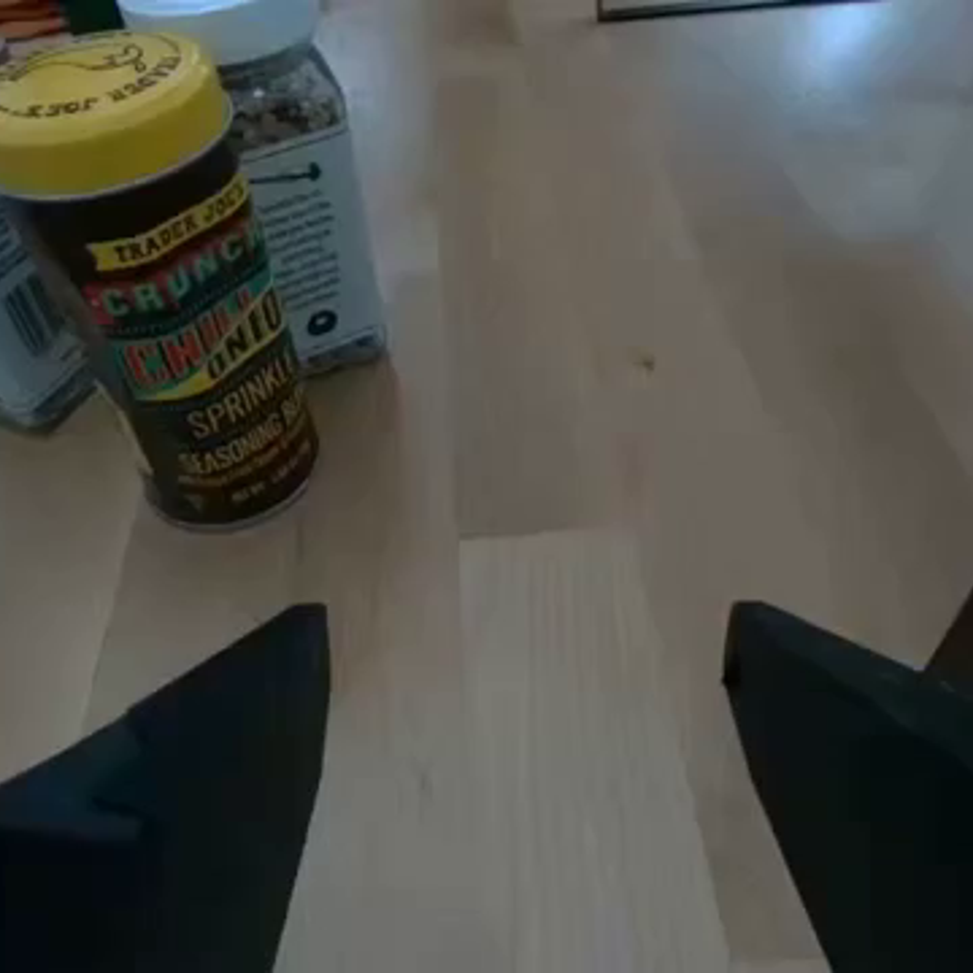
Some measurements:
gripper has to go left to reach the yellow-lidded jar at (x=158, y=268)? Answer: yep
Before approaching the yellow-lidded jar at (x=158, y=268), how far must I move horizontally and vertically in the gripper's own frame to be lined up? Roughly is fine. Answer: 7 cm left and 4 cm up
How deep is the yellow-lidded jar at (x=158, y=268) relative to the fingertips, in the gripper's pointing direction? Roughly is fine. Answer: 8 cm
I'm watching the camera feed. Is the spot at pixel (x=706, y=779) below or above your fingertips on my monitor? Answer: below
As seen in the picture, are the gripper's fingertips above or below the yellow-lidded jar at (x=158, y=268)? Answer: below
